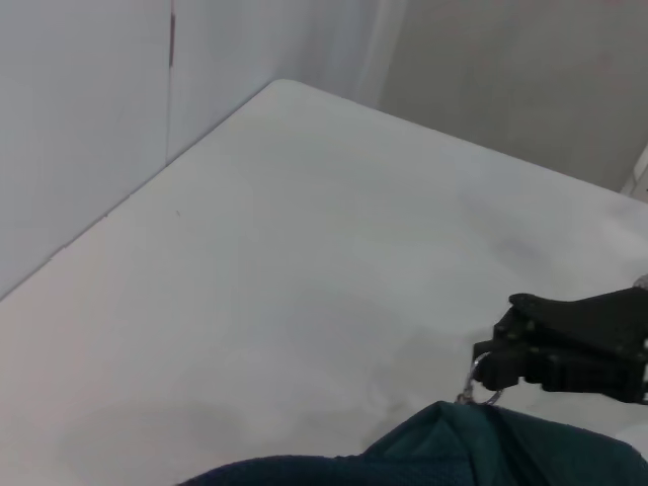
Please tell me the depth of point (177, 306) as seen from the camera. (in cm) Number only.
46.7
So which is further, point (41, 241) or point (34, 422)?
point (41, 241)
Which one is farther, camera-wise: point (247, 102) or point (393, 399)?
point (247, 102)
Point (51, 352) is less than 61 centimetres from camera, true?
yes
